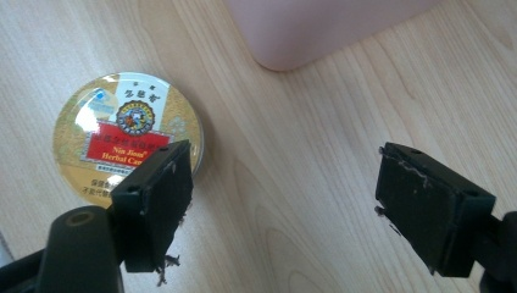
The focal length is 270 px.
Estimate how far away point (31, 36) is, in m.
0.15
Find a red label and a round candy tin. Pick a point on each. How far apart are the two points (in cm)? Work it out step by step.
Red label: at (117, 148), depth ≈ 13.0 cm
Round candy tin: at (128, 114), depth ≈ 13.2 cm
Difference across the image ≈ 1.8 cm
Depth difference = 13.2 − 13.0 = 0.2 cm
Straight-line distance = √(difference across the image² + depth difference²) = √(1.8² + 0.2²) = 1.8 cm
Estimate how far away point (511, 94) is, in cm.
19.5
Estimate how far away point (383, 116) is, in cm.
17.8
